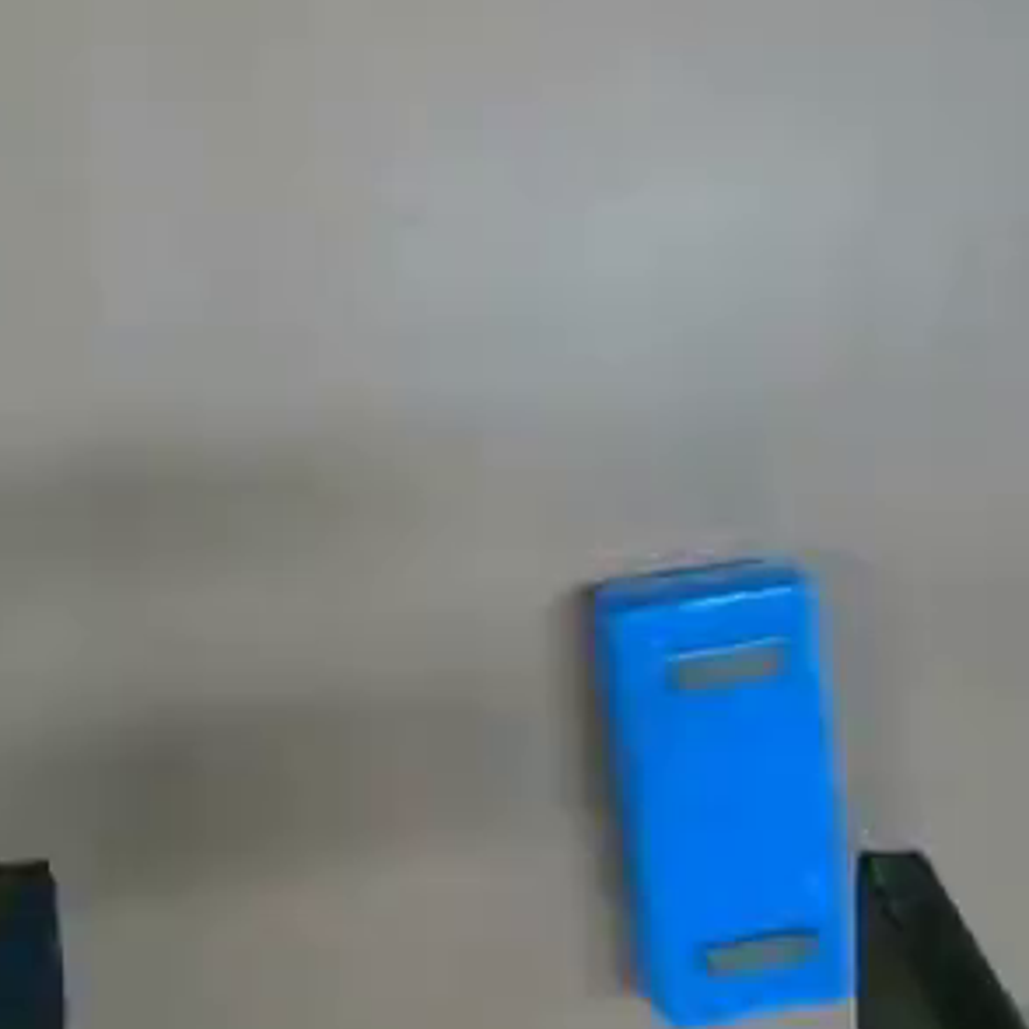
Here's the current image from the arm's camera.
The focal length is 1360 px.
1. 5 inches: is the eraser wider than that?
Nope.
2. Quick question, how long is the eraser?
Approx. 4.5 inches.
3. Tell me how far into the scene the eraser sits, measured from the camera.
Approx. 13.3 inches.
